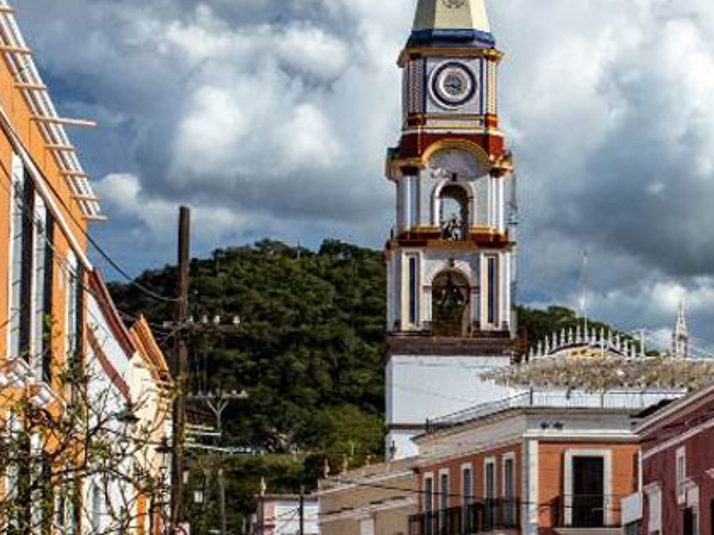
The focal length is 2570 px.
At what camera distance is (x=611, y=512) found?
227 ft

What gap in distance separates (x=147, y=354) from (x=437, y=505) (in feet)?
90.6

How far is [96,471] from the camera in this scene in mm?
14403

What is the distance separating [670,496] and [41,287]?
26317mm

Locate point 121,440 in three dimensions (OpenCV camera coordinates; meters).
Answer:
(-1.29, 0.96, 14.36)

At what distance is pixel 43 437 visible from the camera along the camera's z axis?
15050 millimetres

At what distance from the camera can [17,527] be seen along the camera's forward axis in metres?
14.1

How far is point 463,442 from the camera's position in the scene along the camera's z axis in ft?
247

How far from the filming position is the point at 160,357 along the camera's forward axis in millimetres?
52992

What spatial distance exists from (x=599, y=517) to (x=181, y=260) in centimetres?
3419

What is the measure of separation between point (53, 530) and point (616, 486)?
180ft

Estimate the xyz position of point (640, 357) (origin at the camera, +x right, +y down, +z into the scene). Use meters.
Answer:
(8.21, 2.62, 74.42)

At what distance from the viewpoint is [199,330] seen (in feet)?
127

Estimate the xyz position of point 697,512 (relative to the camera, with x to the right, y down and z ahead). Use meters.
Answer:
(6.56, 4.73, 49.24)

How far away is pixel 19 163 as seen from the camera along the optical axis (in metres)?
26.4

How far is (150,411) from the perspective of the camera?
51934mm
